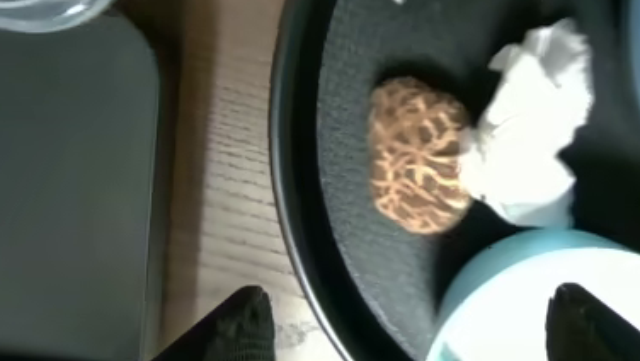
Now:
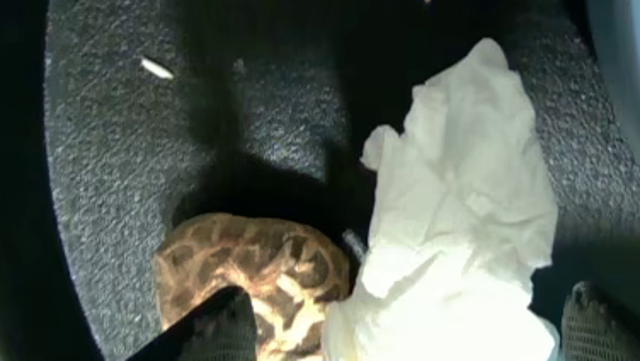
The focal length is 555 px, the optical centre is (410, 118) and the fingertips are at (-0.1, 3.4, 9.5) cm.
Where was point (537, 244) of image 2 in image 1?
[580, 115]
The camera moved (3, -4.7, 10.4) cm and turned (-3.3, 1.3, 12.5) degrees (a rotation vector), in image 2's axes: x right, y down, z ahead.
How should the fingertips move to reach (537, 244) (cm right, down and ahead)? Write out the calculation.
Match in image 1: (580, 115)
Lens distortion: small
With the camera's turn undone = (580, 115) rotated by (3.3, -1.3, -12.5) degrees = (559, 48)
Parallax in y = 48 - 244 = -196 px
Pixels from centre = 48 - 118 = -70 px
Depth = (focal length · move down - pixels from centre · move ahead) / parallax = (555 · (-4.7) - (-70) · 10.4) / (-196) = (-2608.5 - (-728)) / (-196) = -1880.5 / (-196) = 9.6 cm
Right of the camera = (x - centre x) · depth / focal length = (537 - 410) · 9.6 / 555 = 2.2 cm
Down from the camera = (y - centre y) · depth / focal length = (244 - 118) · 9.6 / 555 = 2.2 cm
From the fingertips = (right, down, depth) - fingertips = (2.2, 2.2, 9.6) - (-0.1, 3.4, 9.5) = (2.3, -1.2, 0.1) cm
Is that point where the fingertips would close? maybe
